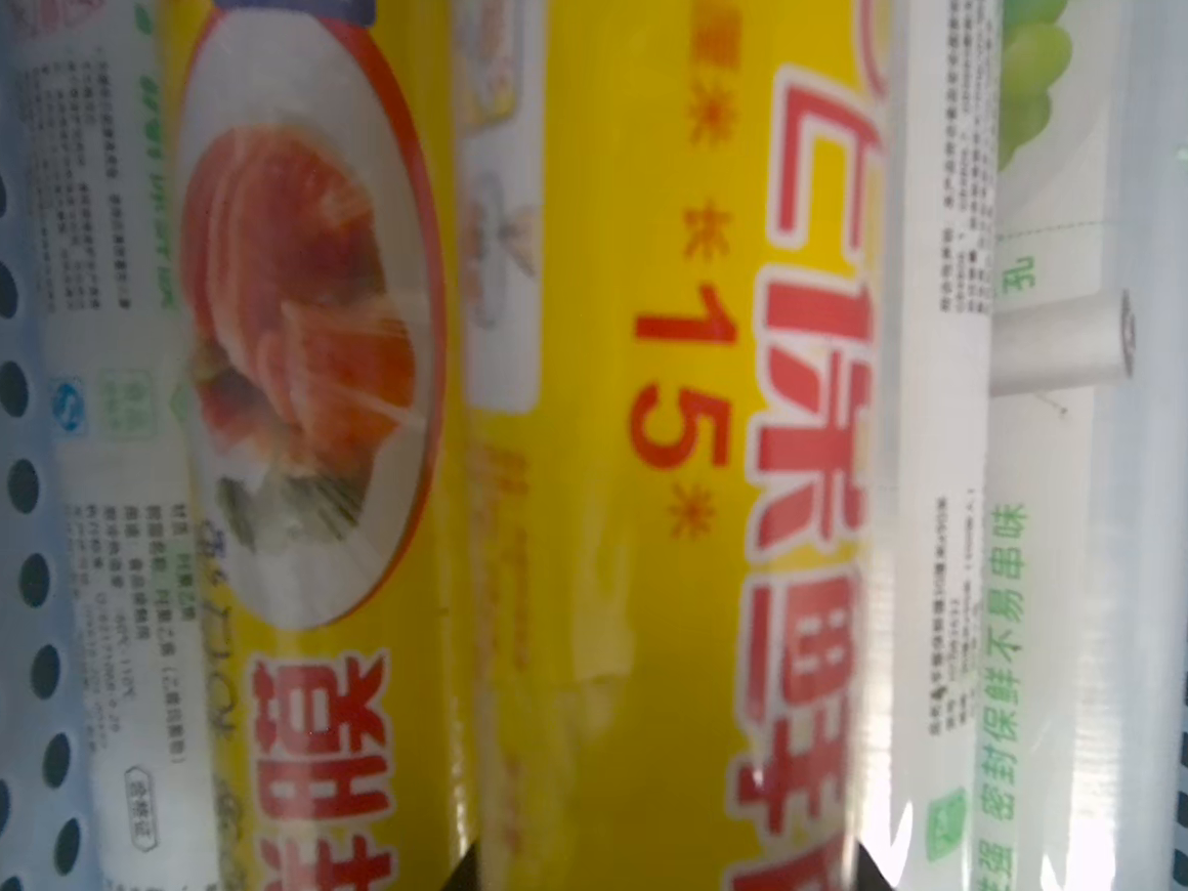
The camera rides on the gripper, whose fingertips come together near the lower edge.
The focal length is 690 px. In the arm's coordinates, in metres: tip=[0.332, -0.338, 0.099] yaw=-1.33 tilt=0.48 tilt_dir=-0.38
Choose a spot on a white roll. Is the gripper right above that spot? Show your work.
White roll: at (941, 425)
Where the gripper would land: (669, 880)
Gap right in the picture ≈ 0.041 m
Gap up in the picture ≈ 0.058 m
Picture right, in the arm's axes = (cos(yaw), sin(yaw)) = (cos(-1.33), sin(-1.33)) = (0.238, -0.971)
Picture up, in the arm's axes = (-sin(yaw), cos(yaw)) = (0.971, 0.238)
Move = gap right * picture right + gap up * picture up = 0.041 * (0.238, -0.971) + 0.058 * (0.971, 0.238) = (0.066, -0.026) m
New position = tip + move = (0.332, -0.338) + (0.066, -0.026) = (0.398, -0.364) m
Distance to move = sqrt(0.066^2 + (-0.026)^2) = 0.071 m
Lined up (within 0.02 m)? 0.071 >= 0.02, so no
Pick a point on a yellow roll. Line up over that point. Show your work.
Yellow roll: at (653, 532)
Where the gripper would land: (669, 880)
Gap right in the picture ≈ -0.009 m
Gap up in the picture ≈ 0.050 m
Picture right, in the arm's axes = (cos(yaw), sin(yaw)) = (cos(-1.33), sin(-1.33)) = (0.238, -0.971)
Picture up, in the arm's axes = (-sin(yaw), cos(yaw)) = (0.971, 0.238)
Move = gap right * picture right + gap up * picture up = -0.009 * (0.238, -0.971) + 0.050 * (0.971, 0.238) = (0.046, 0.021) m
New position = tip + move = (0.332, -0.338) + (0.046, 0.021) = (0.378, -0.317) m
Distance to move = sqrt(0.046^2 + 0.021^2) = 0.051 m
Lined up before the move (within 0.02 m)? 0.051 >= 0.02, so no
